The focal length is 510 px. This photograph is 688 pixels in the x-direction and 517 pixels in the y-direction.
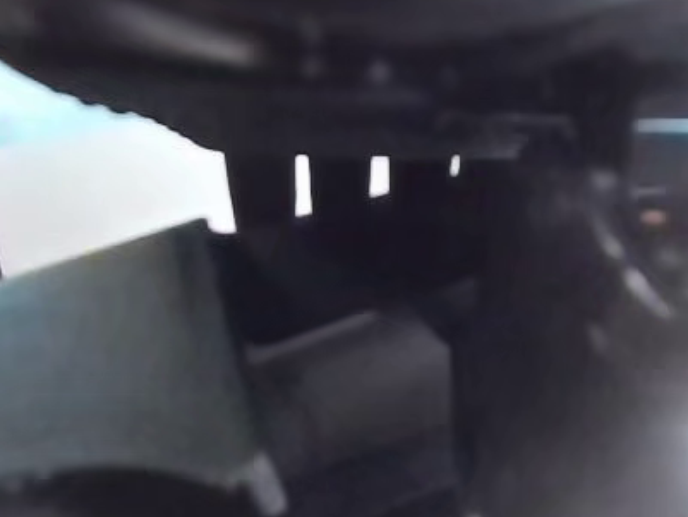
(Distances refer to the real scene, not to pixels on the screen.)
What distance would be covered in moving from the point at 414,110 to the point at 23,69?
43 mm

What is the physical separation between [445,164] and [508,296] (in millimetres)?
28

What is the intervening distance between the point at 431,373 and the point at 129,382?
0.138 ft

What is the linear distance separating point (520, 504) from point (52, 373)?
0.213 feet

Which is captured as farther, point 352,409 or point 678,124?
point 352,409

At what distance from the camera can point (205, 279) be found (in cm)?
7.8

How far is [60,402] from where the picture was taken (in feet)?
0.230

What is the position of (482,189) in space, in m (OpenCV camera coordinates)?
(0.019, -0.009, 0.070)

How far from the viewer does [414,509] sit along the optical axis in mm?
82

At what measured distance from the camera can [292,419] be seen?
0.244ft

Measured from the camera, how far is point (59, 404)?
0.230 feet

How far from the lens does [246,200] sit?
3.81 inches

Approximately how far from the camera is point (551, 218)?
0.187 ft

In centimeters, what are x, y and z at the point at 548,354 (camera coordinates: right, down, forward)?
(2.4, 1.1, 5.7)

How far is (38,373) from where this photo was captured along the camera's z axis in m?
0.072

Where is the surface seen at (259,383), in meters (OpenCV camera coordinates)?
(-0.012, 0.018, 0.074)

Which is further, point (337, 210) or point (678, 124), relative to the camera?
point (337, 210)

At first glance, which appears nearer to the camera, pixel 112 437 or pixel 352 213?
pixel 112 437

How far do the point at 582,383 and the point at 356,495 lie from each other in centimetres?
4.2

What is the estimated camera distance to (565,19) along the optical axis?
1.85 inches
